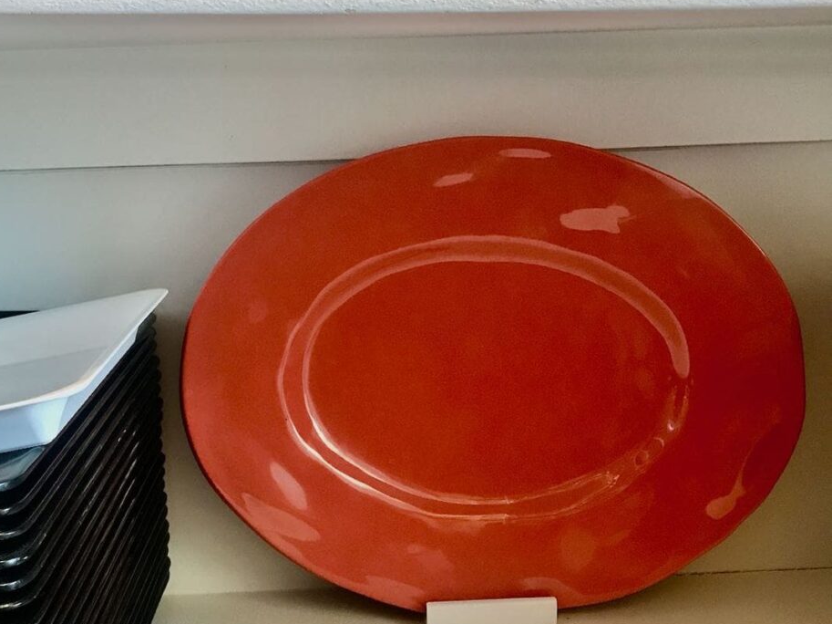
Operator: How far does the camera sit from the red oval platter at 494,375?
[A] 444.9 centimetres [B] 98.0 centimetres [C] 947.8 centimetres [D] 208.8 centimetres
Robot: [B]
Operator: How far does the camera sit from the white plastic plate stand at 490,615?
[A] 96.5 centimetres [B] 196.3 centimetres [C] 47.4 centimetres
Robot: [A]
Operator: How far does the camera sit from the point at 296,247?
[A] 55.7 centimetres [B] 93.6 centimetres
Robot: [B]
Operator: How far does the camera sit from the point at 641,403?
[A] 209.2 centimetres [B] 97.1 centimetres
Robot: [B]
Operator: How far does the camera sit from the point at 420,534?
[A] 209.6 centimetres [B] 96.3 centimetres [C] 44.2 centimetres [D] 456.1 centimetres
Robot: [B]
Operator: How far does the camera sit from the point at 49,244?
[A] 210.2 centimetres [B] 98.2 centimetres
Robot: [B]
